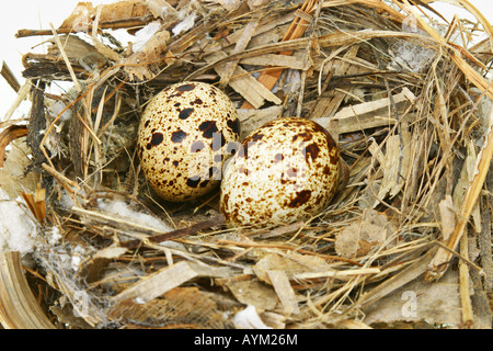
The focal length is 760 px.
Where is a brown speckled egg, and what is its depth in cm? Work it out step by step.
Location: (186, 139)
Opposite edges: (168, 200), (204, 83)
Size in pixels = √((204 − 168)² + (200 − 83)²) = 122 px
Actual size ≈ 3.4 cm
Distance = focal length × actual size / size in pixels = 760 × 3.4 / 122 = 21.2 cm
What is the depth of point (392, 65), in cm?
22.1
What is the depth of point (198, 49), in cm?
23.2
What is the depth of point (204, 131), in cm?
21.2
